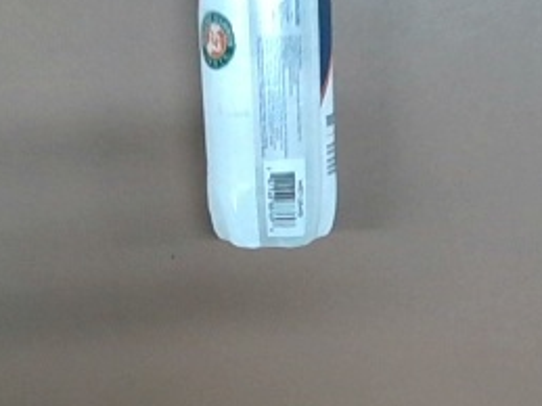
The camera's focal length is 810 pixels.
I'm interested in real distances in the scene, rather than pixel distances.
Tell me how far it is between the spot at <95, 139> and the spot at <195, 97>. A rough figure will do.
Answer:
~3 inches
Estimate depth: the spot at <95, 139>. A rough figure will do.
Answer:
~20 inches
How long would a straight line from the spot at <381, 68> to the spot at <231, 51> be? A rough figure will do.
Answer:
~4 inches
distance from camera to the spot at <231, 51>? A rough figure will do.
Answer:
~17 inches
